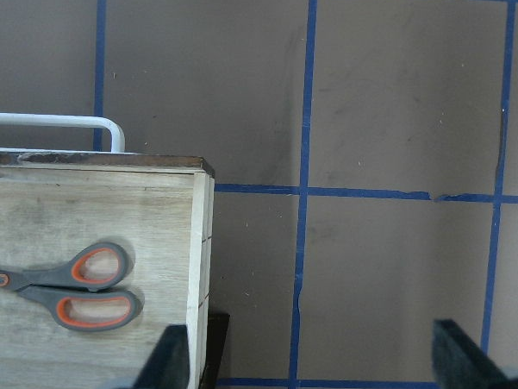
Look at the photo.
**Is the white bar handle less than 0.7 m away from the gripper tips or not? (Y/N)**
Y

